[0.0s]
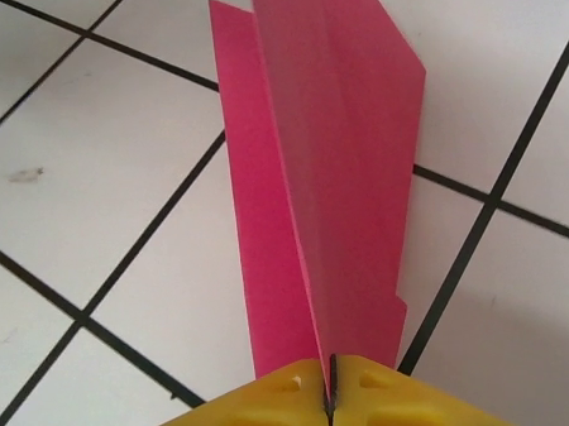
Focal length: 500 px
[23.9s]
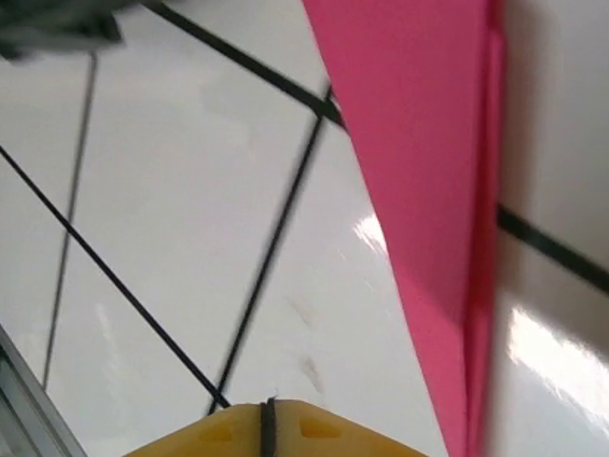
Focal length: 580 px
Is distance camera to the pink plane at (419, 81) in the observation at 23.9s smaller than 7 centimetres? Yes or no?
No.
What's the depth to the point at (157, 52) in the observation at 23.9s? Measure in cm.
17.6
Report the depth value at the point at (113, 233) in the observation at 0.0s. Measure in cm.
18.5
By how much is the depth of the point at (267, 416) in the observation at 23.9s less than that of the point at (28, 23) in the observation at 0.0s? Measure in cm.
17.2
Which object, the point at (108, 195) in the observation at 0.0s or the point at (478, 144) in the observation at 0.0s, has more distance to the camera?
point at (108, 195) in the observation at 0.0s
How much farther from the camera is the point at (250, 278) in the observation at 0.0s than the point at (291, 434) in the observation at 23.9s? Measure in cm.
8.7
